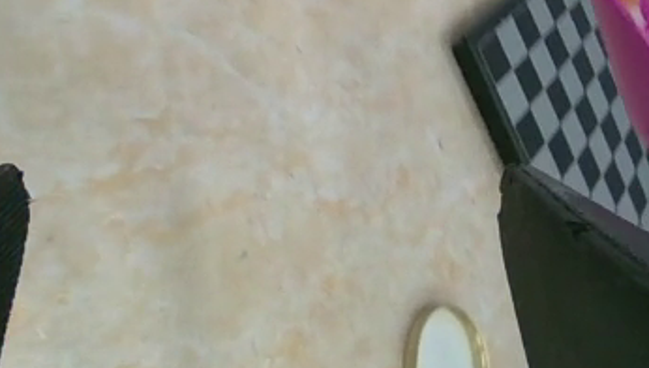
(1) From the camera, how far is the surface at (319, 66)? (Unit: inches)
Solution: Approx. 21.3 inches
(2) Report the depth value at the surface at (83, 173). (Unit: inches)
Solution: Approx. 15.6 inches
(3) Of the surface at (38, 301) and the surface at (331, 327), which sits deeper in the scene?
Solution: The surface at (331, 327)
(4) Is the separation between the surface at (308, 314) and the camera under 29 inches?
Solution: Yes
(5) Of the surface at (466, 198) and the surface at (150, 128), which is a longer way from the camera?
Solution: The surface at (466, 198)
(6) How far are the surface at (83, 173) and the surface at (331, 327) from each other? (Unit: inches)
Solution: Approx. 7.6 inches
